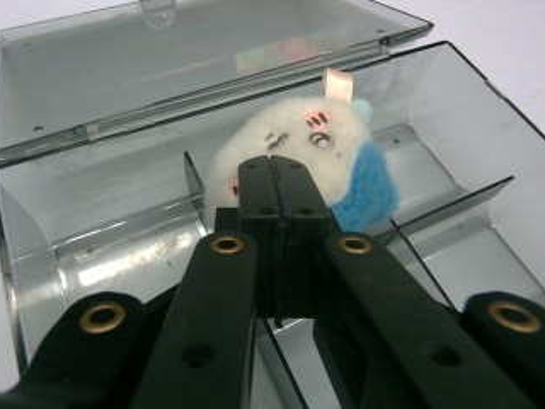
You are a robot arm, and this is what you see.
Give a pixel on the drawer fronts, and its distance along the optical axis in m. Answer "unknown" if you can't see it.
unknown
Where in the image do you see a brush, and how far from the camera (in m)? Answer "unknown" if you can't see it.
unknown
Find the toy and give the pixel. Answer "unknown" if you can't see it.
(309, 144)
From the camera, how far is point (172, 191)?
around 0.156 m
